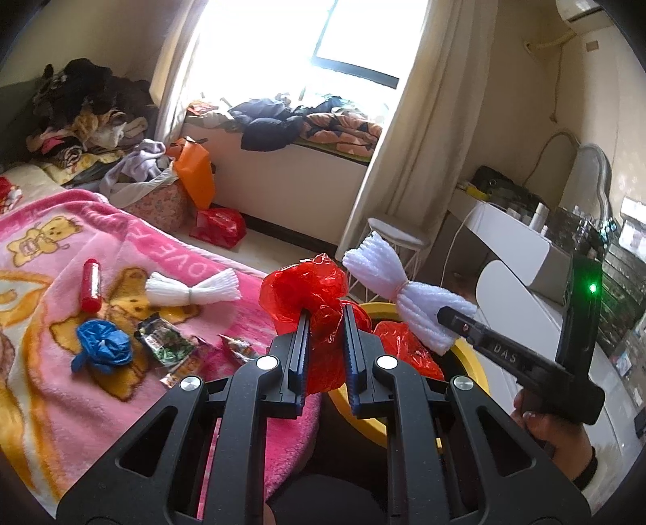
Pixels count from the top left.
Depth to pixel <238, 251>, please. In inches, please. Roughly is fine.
56 in

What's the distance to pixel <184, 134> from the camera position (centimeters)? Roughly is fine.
148 cm

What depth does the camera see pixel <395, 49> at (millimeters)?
1555 mm

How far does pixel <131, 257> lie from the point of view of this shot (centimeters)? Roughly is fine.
32 cm

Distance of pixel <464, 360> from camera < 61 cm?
yes

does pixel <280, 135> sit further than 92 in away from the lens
no

